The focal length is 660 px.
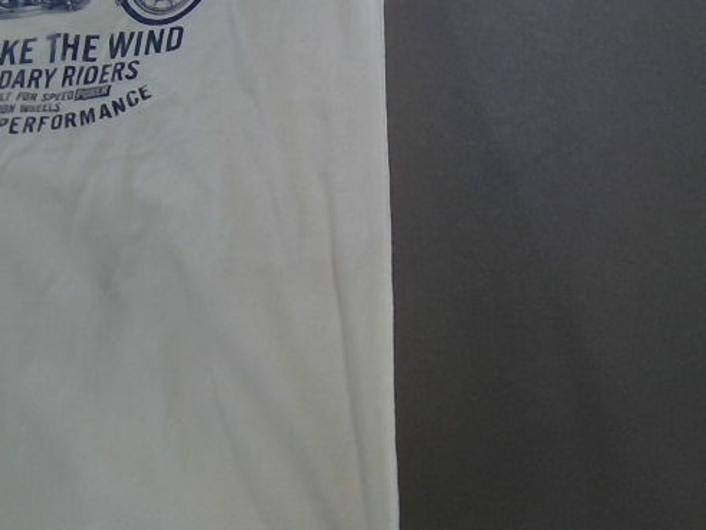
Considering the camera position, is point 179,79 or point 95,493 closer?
point 95,493

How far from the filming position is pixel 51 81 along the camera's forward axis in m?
0.321

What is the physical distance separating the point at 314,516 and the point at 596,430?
0.364 feet

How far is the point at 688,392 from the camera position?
25.6cm

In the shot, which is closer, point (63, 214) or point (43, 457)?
point (43, 457)

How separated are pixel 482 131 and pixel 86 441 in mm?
212

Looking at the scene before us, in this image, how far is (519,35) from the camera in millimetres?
312

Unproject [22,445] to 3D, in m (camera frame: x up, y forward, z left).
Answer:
(-0.073, 0.264, 0.133)

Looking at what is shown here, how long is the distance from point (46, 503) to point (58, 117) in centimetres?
17.6

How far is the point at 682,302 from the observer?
0.267 m

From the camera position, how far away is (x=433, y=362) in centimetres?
26.7

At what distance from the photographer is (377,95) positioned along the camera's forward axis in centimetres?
30.8

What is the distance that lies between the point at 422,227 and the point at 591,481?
0.390 ft

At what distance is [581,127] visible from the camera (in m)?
0.295

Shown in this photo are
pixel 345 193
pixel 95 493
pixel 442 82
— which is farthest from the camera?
pixel 442 82

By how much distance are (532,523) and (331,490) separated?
0.075 m

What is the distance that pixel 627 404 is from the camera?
0.256 m

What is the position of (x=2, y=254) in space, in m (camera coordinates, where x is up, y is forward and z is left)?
(0.004, 0.291, 0.156)

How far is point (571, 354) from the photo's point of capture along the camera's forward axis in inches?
10.39

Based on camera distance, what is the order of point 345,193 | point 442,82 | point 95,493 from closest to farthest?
point 95,493
point 345,193
point 442,82

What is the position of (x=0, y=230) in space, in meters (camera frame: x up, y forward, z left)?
(0.016, 0.295, 0.159)

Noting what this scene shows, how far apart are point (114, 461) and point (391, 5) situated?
24.2 cm

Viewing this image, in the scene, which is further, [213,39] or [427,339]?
[213,39]
